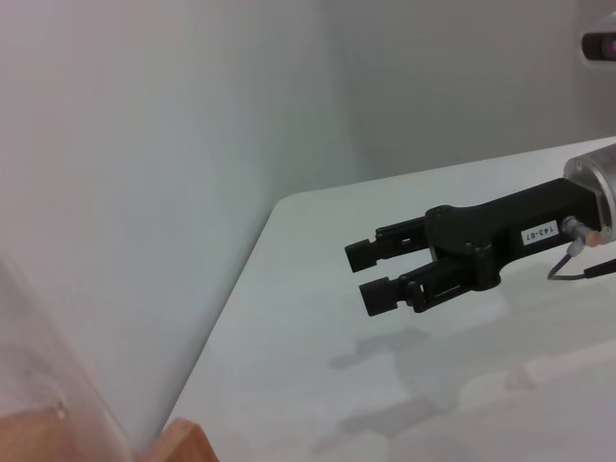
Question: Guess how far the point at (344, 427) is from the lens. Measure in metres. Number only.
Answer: 0.369

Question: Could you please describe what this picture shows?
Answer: A black two-fingered robotic gripper extends from the right over a plain white surface bordered by pale grey walls or panels, with brownish-orange objects partly visible at the lower left.

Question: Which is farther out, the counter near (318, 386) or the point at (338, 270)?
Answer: point at (338, 270)

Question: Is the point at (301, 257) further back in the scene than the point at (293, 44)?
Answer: No

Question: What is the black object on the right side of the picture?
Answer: It is a robotic gripper with two fingers.

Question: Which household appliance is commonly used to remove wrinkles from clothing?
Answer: A clothes iron.

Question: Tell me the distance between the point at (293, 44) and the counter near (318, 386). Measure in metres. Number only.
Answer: 0.497

